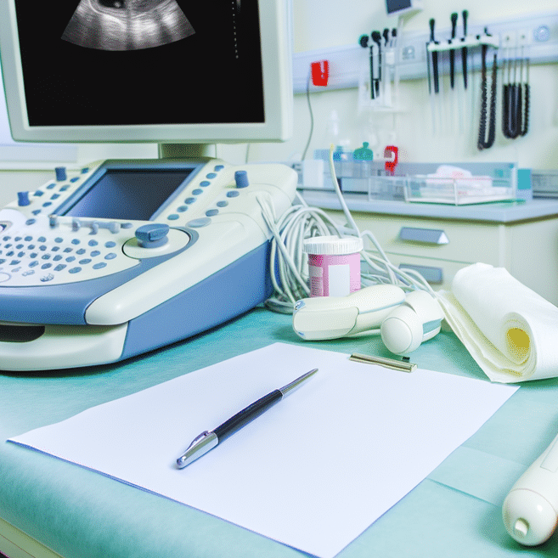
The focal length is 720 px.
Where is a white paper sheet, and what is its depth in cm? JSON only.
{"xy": [290, 444], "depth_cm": 46.1}
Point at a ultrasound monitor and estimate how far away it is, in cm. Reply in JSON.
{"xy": [143, 2], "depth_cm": 82.5}
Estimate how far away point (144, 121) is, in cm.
85.5
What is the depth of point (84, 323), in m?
0.580
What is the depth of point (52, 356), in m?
0.580
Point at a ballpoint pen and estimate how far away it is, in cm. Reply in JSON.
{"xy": [237, 421], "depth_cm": 47.4}
